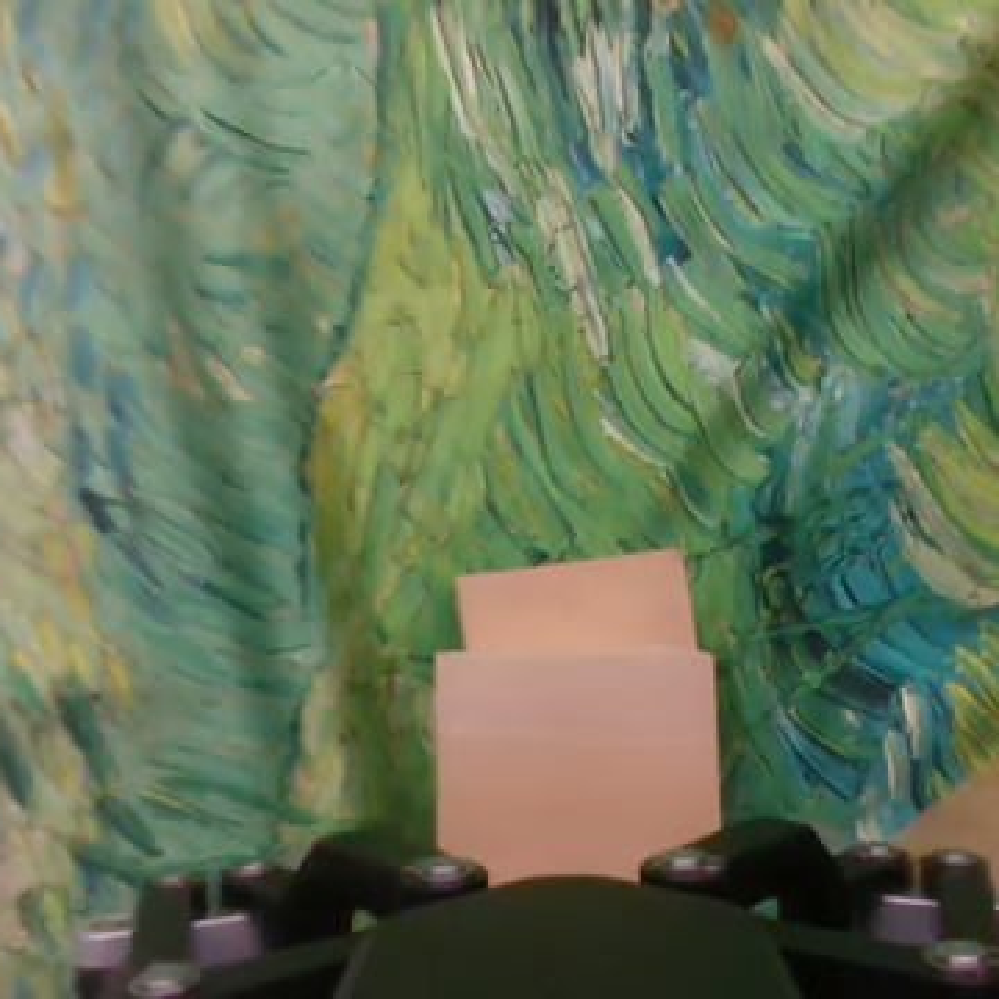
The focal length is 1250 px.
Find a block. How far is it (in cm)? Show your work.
Position in the image: (573, 731)
Edge pixels: (438, 768), (718, 761)
Size in the image = sqrt((718 - 438)**2 + (768 - 761)**2) = 280 px
Physical size ~ 7.1 cm
Depth = focal length * physical size / size in the image = 1250 * 7.1 / 280 = 31.7 cm
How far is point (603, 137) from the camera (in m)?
0.399
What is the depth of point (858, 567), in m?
0.399
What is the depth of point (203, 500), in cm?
37.2
